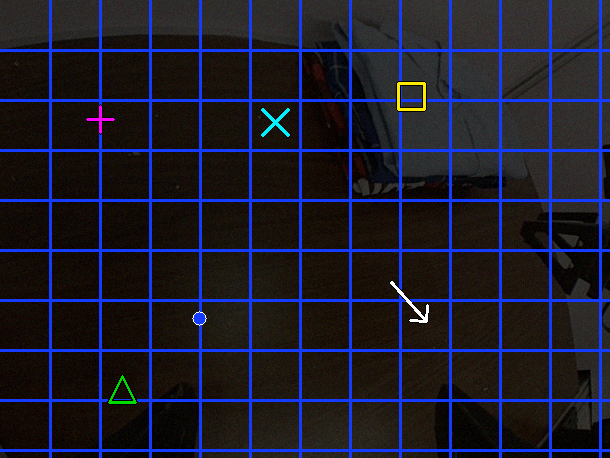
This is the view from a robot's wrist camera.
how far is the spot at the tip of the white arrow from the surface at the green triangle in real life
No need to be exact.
320mm
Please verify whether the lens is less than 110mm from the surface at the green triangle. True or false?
false
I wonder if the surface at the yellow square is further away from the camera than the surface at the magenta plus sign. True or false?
true
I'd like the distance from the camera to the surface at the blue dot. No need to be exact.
251mm
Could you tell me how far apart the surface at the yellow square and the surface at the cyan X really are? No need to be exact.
152mm
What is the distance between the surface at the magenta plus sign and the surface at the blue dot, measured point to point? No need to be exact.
217mm
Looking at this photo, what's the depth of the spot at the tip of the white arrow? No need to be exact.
350mm
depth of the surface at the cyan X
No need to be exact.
339mm
